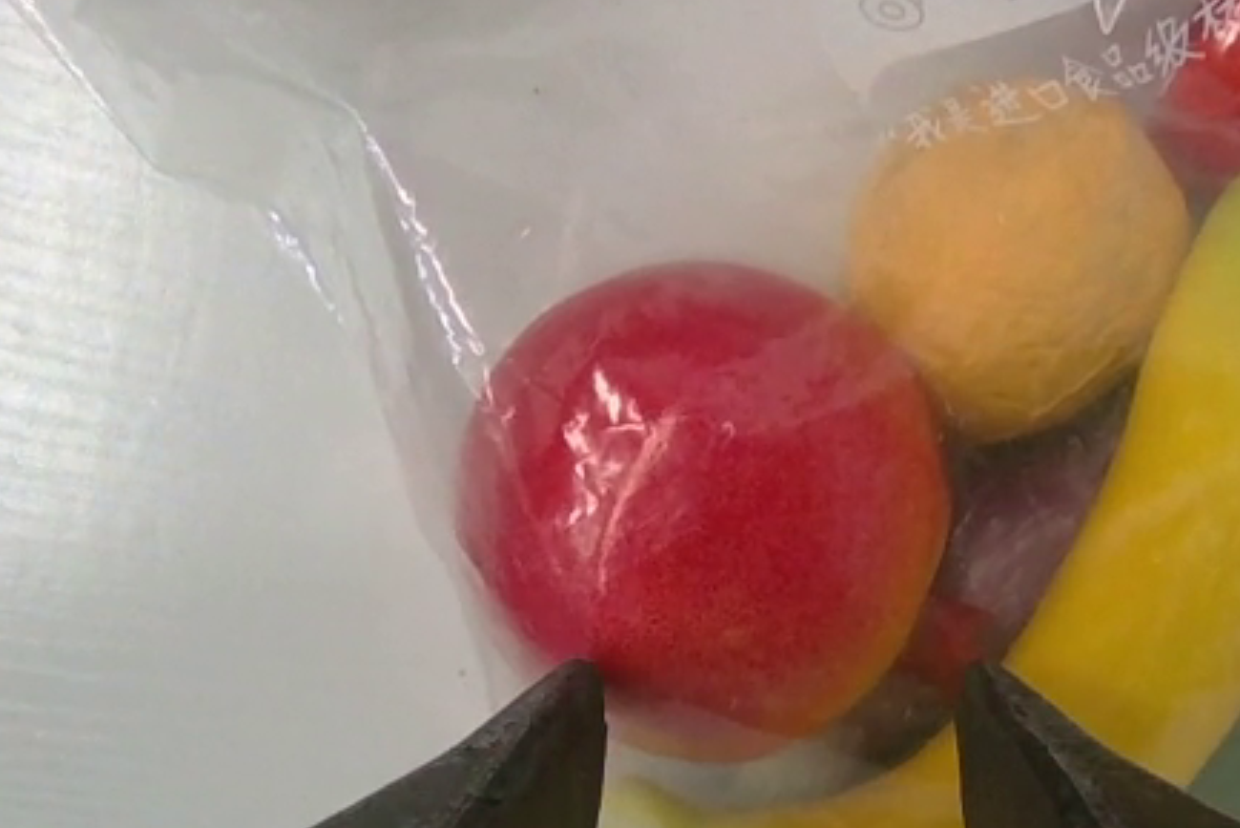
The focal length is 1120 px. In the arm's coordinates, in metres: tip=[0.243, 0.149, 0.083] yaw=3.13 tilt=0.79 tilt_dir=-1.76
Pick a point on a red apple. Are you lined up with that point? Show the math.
Red apple: at (697, 499)
Where the gripper would land if it went straight down: (774, 679)
Error right in the image ≈ -0.011 m
Error up in the image ≈ 0.025 m
Image right, in the arm's axes = (cos(yaw), sin(yaw)) = (cos(3.13), sin(3.13)) = (-1.000, 0.012)
Image up, in the arm's axes = (-sin(yaw), cos(yaw)) = (-0.012, -1.000)
Move = error right × image right + error up × image up = -0.011 × (-1.000, 0.012) + 0.025 × (-0.012, -1.000) = (0.011, -0.025) m
Goal = tip + move = (0.243, 0.149) + (0.011, -0.025) = (0.254, 0.124) m
Distance to move = √(0.011² + (-0.025)²) = 0.027 m
Lined up (within 0.02 m)? 0.027 ≥ 0.02, so no
